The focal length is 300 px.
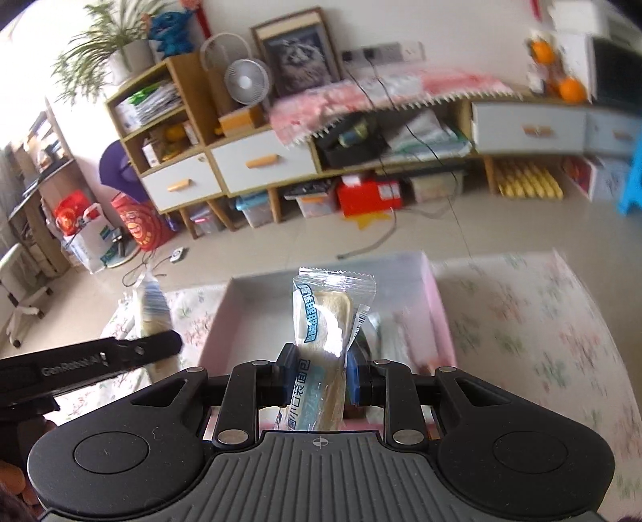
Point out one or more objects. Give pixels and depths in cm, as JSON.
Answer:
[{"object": "shallow pink-walled cardboard box", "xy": [433, 308], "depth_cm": 29.7}]

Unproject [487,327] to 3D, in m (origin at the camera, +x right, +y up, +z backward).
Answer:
(0.175, -0.052, -0.279)

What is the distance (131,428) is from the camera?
0.052 metres

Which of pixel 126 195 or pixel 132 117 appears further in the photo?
pixel 126 195

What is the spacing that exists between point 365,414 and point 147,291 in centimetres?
18.4

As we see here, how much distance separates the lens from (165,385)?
7.6 centimetres

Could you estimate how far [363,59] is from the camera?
0.879 metres

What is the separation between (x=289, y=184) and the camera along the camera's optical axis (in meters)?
1.078

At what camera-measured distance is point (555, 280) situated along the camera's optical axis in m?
0.287

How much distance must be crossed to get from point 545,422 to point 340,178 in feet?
3.483

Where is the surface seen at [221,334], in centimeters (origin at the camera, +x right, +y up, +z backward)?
(-11.5, -6.6, -32.7)

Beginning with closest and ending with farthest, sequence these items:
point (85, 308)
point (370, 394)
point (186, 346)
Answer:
point (370, 394) < point (186, 346) < point (85, 308)

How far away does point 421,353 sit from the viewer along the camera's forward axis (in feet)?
0.914

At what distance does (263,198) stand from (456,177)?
727 mm

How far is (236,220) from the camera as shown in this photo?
125.3 cm

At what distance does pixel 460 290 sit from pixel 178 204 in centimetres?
116.1

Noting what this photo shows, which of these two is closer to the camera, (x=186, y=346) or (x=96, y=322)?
(x=186, y=346)

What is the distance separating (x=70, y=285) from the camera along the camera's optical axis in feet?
4.939
